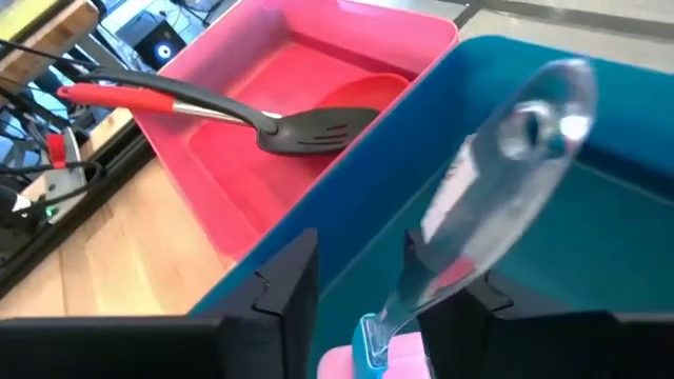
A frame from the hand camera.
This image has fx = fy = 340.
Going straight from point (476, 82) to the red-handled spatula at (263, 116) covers 15.7 cm.
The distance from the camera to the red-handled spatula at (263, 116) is 27.2 cm.
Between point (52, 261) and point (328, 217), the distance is 36.0 cm.
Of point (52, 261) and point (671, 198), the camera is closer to point (671, 198).
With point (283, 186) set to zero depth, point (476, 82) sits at -7.5 cm.
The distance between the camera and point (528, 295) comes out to 6.6 cm.
